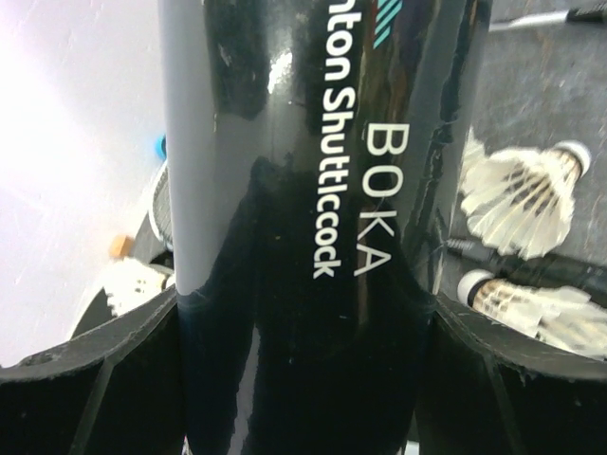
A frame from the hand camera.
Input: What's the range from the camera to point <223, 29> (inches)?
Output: 2.6 inches
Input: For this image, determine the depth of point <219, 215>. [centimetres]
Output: 7.7 centimetres
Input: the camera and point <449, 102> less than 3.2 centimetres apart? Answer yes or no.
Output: no
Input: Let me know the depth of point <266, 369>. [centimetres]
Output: 8.4 centimetres
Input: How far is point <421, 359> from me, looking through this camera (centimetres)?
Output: 9.6 centimetres
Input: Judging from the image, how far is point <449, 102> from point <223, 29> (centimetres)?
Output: 4.0 centimetres
